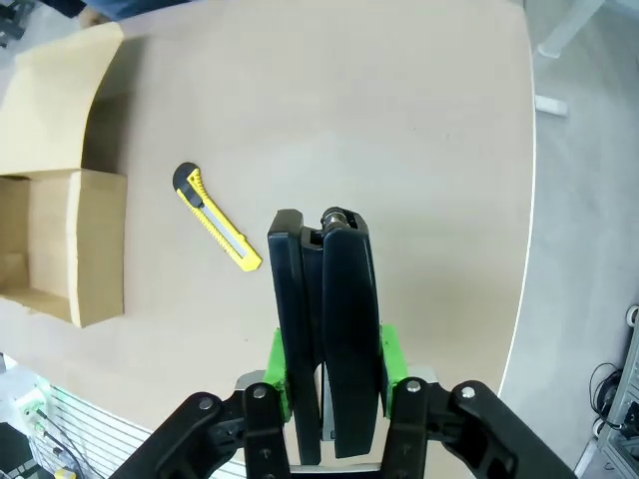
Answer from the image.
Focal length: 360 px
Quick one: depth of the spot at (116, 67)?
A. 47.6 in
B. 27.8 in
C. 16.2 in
C.
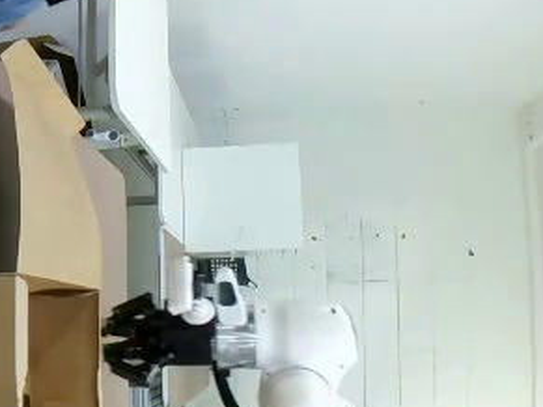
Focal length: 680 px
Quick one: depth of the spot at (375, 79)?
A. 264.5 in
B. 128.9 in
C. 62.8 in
B.
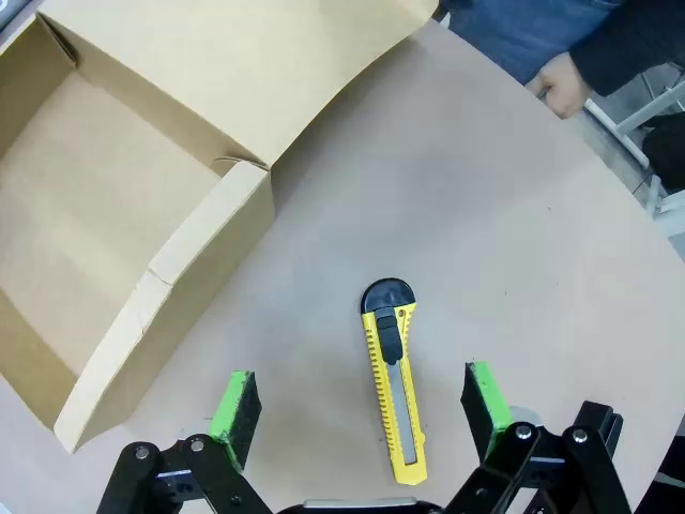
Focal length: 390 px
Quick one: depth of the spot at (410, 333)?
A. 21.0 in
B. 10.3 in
B.
